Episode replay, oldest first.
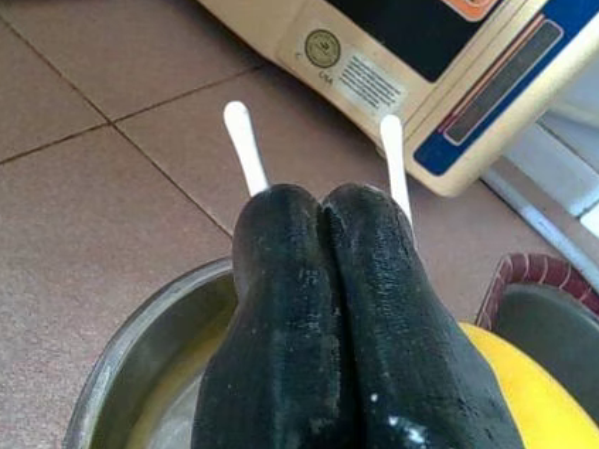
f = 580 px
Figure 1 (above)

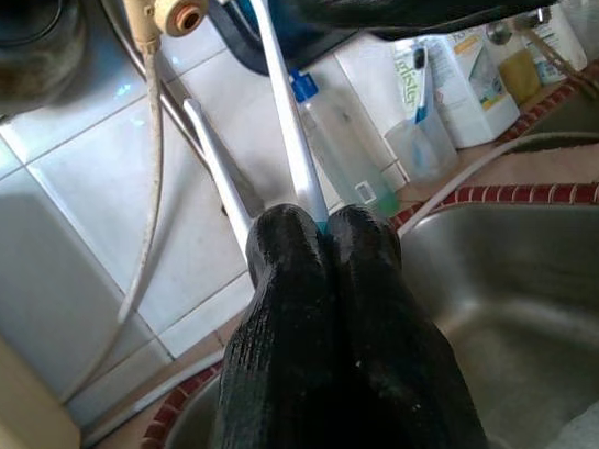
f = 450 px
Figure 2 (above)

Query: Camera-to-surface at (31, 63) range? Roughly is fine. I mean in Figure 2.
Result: ~383 mm
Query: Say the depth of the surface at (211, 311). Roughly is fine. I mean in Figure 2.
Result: ~539 mm
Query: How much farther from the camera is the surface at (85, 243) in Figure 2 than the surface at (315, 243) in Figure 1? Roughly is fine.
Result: 407 mm
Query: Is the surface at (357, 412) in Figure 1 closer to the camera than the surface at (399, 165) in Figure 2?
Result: yes
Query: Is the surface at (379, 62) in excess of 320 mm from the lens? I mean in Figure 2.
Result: yes
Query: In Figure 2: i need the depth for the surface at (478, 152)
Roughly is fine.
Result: ~586 mm
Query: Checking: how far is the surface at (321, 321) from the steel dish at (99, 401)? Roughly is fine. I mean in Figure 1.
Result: ~90 mm
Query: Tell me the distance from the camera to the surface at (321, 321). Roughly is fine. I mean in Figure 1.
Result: ~66 mm
